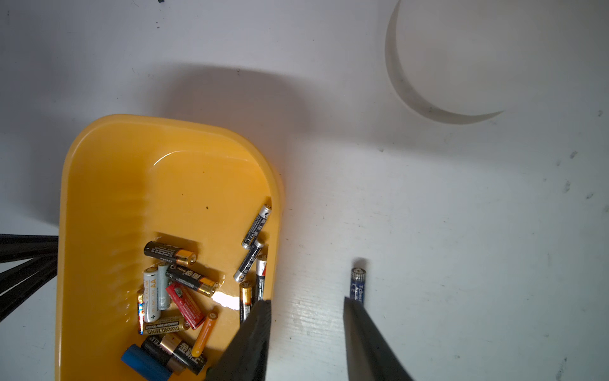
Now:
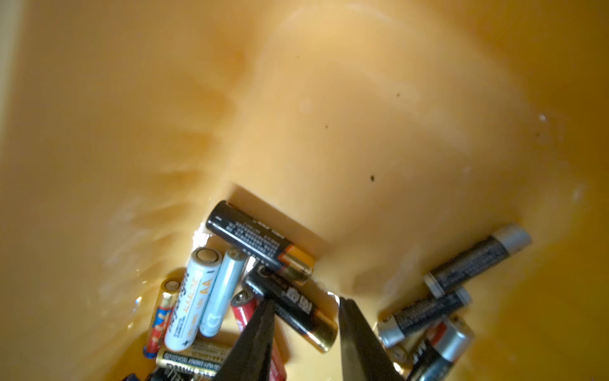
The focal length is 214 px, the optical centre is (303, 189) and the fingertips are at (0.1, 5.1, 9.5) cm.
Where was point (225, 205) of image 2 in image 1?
[151, 242]
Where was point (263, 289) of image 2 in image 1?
[173, 274]
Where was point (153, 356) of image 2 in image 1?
[142, 331]
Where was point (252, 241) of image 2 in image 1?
[162, 253]
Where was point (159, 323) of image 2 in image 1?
[141, 312]
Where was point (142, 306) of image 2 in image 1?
[130, 305]
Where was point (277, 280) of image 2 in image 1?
[180, 268]
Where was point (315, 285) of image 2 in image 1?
[199, 265]
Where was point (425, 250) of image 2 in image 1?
[238, 232]
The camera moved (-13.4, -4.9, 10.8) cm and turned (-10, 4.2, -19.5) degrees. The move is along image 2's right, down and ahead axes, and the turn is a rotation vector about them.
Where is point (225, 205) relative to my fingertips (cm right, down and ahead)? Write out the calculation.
Match in image 1: (151, 242)
Lens distortion: small
Corrected for the turn = (151, 242) rotated by (10, -4.2, 19.5) degrees = (124, 148)
Shift in x = 124 - 225 = -101 px
Pixels from centre = 124 - 303 = -179 px
Depth = (focal length * move right - pixels from centre * move ahead) / shift = (214 * (-13.4) - (-179) * 10.8) / (-101) = (-2867.6 - (-1933.2)) / (-101) = -934.4 / (-101) = 9.3 cm
Right of the camera = (x - centre x) * depth / focal length = (225 - 303) * 9.3 / 214 = -3.4 cm
Down from the camera = (y - centre y) * depth / focal length = (205 - 189) * 9.3 / 214 = 0.7 cm
From the fingertips = (right, down, depth) - fingertips = (-3.4, 0.7, 9.3) - (0.1, 5.1, 9.5) = (-3.5, -4.4, -0.2) cm
Is that point where the fingertips would close? no
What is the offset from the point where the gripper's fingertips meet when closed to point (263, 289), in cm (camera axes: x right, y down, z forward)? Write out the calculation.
Match in image 1: (173, 274)
Lens distortion: small
Corrected for the turn = (173, 274) rotated by (10, -4.2, 19.5) degrees = (140, 186)
Shift in x = 140 - 263 = -123 px
Pixels from centre = 140 - 303 = -163 px
Depth = (focal length * move right - pixels from centre * move ahead) / shift = (214 * (-13.4) - (-163) * 10.8) / (-123) = (-2867.6 - (-1760.4)) / (-123) = -1107.2 / (-123) = 9.0 cm
Right of the camera: about -1.7 cm
Down from the camera: about 3.9 cm
From the fingertips = (right, down, depth) - fingertips = (-1.7, 3.9, 9.0) - (0.1, 5.1, 9.5) = (-1.8, -1.2, -0.5) cm
Is that point where the fingertips would close? maybe
